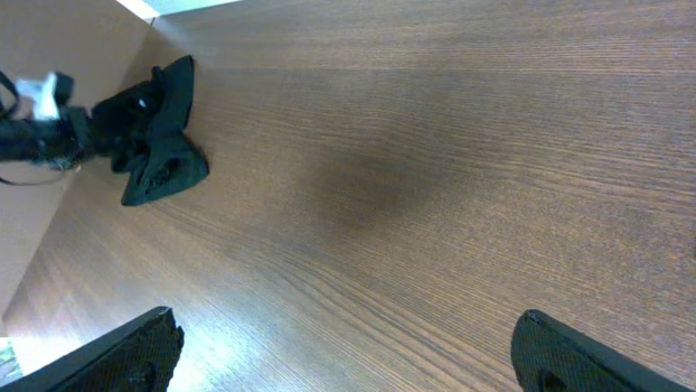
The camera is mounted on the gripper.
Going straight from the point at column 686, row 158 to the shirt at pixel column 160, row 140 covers 67.8 cm.
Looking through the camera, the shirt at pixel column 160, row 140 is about 62.7 cm away.
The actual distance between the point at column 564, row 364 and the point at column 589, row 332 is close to 21.2 cm.
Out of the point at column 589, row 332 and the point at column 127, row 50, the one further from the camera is the point at column 127, row 50.
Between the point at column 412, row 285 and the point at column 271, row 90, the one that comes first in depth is the point at column 412, row 285.
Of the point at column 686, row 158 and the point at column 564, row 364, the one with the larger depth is the point at column 686, row 158.
